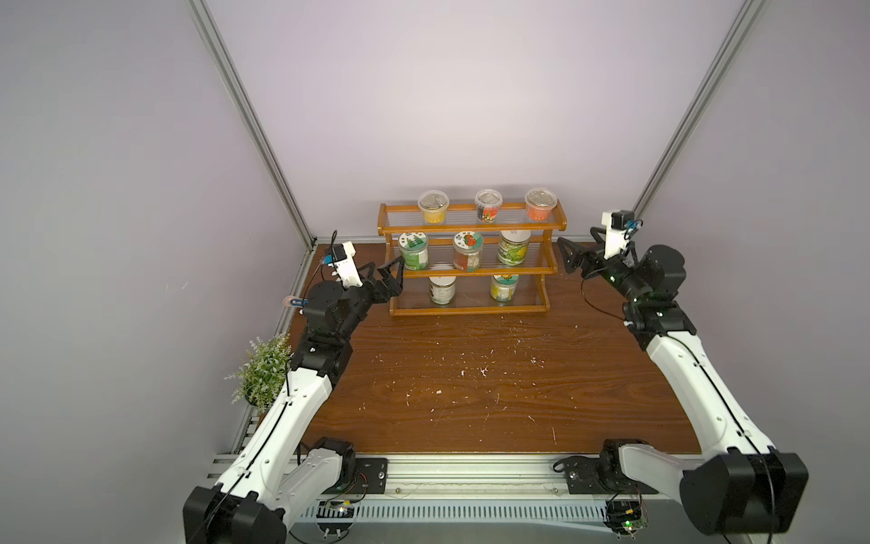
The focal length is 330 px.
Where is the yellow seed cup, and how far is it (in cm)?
(433, 203), 83.7 cm
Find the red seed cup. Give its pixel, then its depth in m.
(488, 201), 0.841 m
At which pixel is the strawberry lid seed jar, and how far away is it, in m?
(468, 245), 0.887 m
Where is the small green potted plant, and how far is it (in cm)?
(265, 357), 75.7 cm
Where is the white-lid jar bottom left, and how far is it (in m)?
(442, 288), 0.977 m
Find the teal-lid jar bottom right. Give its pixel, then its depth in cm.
(503, 288), 100.0 cm
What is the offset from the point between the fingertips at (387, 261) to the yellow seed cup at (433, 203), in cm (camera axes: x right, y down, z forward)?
9.8, -15.0, 10.5
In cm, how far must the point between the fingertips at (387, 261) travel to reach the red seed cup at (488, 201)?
30.5
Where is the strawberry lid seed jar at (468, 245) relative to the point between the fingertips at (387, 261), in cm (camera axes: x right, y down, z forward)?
19.0, -4.9, 15.5
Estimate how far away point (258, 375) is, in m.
0.744
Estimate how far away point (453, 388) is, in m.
0.880
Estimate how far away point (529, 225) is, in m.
0.875
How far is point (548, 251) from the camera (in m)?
0.967
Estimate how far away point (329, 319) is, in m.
0.540
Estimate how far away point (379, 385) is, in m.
0.890
